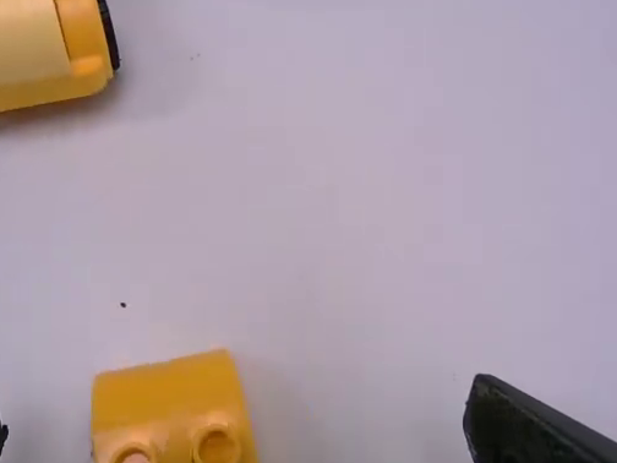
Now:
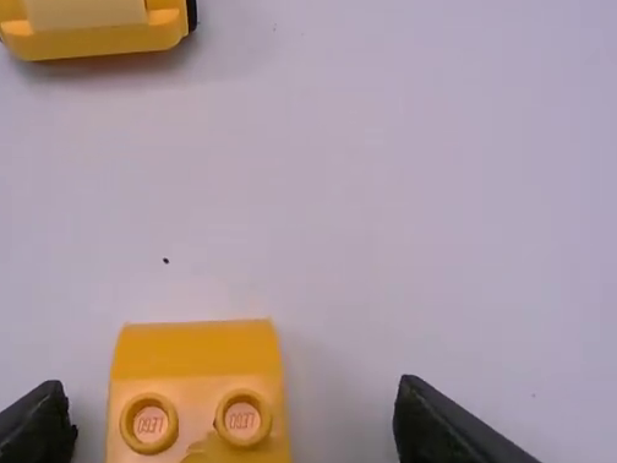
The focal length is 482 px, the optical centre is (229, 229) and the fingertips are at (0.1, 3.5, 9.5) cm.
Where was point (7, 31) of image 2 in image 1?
out of view
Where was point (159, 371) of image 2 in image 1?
[136, 418]
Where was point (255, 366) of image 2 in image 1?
[220, 399]
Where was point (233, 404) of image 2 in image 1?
[207, 440]
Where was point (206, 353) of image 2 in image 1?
[176, 395]
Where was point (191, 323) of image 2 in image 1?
[157, 366]
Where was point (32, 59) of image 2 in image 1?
out of view
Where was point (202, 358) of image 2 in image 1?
[173, 400]
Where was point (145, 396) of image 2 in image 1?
[128, 445]
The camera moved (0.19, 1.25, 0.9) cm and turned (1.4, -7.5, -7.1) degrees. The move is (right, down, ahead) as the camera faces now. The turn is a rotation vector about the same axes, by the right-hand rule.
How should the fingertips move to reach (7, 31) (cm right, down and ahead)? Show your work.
Same point in image 1: out of view, so can't triangulate
Depth ≈ 13.5 cm
Right of the camera = (x - centre x) · depth / focal length = (7 - 229) · 13.5 / 482 = -6.2 cm
Down from the camera = (y - centre y) · depth / focal length = (31 - 229) · 13.5 / 482 = -5.5 cm
From the fingertips = (right, down, depth) - fingertips = (-6.2, -5.5, 13.5) - (0.1, 3.5, 9.5) = (-6.3, -9.0, 4.0) cm
Is that point where the fingertips would close? no
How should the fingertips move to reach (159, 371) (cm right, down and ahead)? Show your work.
Same point in image 1: (136, 418)
Lens distortion: small
Without the rotation = (136, 418) rotated by (-1.4, 7.5, 7.1) degrees = (176, 419)
Shift in y = 419 - 371 = 48 px
Pixels from centre = 419 - 229 = 190 px
Depth = (focal length · move down - pixels from centre · move ahead) / shift = (482 · 1.25 - 190 · 0.9) / 48 = (602.5 - 171) / 48 = 431.5 / 48 = 9.0 cm
Right of the camera = (x - centre x) · depth / focal length = (159 - 229) · 9.0 / 482 = -1.3 cm
Down from the camera = (y - centre y) · depth / focal length = (371 - 229) · 9.0 / 482 = 2.7 cm
From the fingertips = (right, down, depth) - fingertips = (-1.3, 2.7, 9.0) - (0.1, 3.5, 9.5) = (-1.4, -0.8, -0.5) cm
Is that point where the fingertips would close? yes
